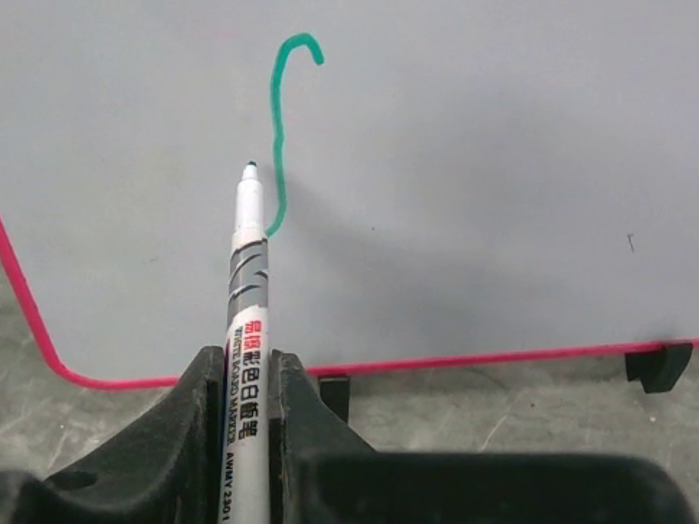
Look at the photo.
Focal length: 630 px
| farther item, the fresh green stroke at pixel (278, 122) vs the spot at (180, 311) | the spot at (180, 311) |
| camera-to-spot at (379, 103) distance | 202 mm |
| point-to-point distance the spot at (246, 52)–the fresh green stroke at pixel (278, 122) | 25 mm |
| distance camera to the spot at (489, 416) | 314 mm |
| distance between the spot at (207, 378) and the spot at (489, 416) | 221 mm |
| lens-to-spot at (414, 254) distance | 247 mm |
